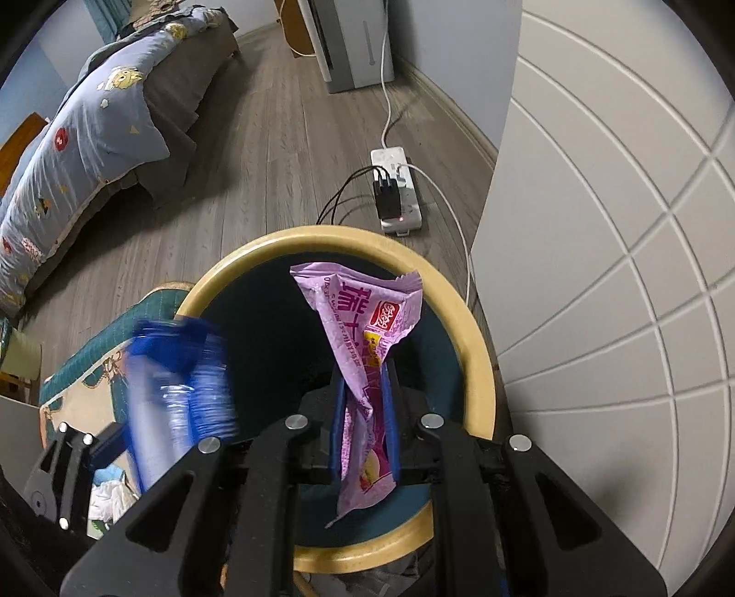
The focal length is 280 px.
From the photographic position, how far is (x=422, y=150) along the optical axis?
59.3 cm

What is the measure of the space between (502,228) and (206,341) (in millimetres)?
306

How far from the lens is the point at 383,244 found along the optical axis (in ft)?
0.65

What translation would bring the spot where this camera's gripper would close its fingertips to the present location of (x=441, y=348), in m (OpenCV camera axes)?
(0.055, -0.002, 0.068)

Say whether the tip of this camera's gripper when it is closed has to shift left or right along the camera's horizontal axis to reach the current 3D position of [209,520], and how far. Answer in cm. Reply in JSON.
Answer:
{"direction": "left", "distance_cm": 3.6}

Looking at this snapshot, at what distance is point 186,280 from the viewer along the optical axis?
1.860 ft

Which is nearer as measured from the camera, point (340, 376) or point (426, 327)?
point (340, 376)

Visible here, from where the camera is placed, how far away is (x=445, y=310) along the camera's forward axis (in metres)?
0.18

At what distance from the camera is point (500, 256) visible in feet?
1.03

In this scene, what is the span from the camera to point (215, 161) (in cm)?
73.0

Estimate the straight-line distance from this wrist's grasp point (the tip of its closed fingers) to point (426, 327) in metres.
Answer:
0.10

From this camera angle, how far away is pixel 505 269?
12.15 inches

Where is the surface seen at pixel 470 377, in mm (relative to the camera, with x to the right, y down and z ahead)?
(65, 47, 159)

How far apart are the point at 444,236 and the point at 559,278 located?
0.32 metres

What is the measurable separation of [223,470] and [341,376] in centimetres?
5.6

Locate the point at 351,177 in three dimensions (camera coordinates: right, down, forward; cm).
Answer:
(-3.0, -28.2, 60.4)

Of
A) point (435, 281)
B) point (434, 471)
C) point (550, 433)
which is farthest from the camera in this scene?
point (550, 433)

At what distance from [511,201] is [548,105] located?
0.12 m

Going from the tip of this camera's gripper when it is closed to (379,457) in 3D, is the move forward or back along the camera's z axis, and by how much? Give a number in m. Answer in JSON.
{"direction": "back", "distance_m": 0.038}

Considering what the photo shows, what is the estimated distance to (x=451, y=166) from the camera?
0.56 metres

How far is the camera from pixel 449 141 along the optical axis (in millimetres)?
593

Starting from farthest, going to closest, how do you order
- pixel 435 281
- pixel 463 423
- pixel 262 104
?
1. pixel 262 104
2. pixel 435 281
3. pixel 463 423

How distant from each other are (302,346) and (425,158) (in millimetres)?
508

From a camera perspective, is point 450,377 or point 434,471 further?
point 450,377

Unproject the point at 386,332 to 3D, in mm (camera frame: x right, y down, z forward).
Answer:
(10, 14, 121)

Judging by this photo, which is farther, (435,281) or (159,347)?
(435,281)

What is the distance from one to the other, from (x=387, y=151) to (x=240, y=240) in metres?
0.38
